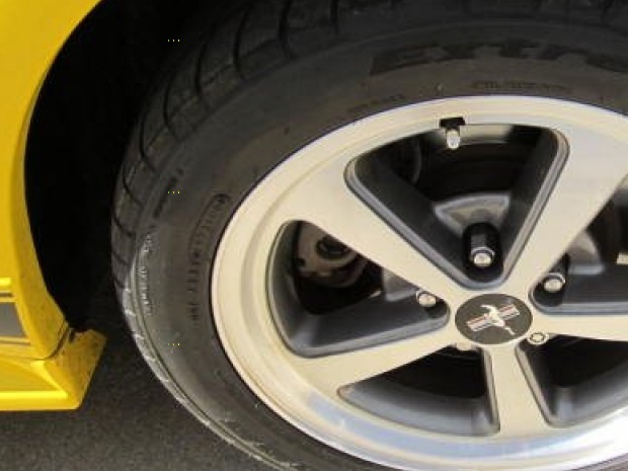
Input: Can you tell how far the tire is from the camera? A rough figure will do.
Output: Around 44in
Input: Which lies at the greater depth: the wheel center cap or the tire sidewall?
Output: The wheel center cap
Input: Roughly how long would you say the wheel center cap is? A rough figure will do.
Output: Around 3in
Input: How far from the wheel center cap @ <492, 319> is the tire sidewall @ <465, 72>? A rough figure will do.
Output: Around 11in
